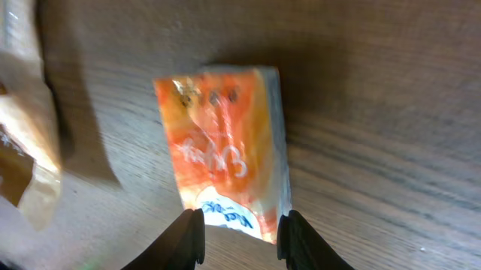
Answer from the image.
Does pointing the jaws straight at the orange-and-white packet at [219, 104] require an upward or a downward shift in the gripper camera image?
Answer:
up
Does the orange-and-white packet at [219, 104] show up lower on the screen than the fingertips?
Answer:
no
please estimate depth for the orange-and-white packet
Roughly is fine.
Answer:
roughly 3 inches
